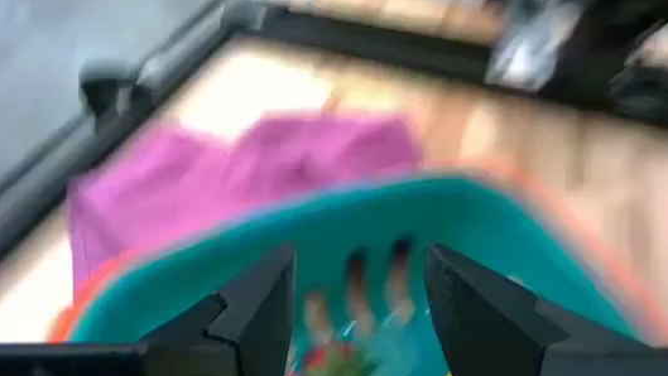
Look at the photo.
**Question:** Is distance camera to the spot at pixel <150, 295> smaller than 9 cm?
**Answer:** No.

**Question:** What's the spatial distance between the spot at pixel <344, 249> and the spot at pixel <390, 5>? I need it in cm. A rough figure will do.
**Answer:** The distance is about 42 cm.

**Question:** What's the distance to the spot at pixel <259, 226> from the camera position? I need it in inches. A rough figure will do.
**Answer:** It's about 7 in away.

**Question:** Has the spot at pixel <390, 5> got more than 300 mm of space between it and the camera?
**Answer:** Yes.

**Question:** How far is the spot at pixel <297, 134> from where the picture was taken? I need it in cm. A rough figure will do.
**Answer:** Close to 35 cm.

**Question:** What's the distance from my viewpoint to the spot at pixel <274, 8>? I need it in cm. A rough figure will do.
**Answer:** Maybe 49 cm.

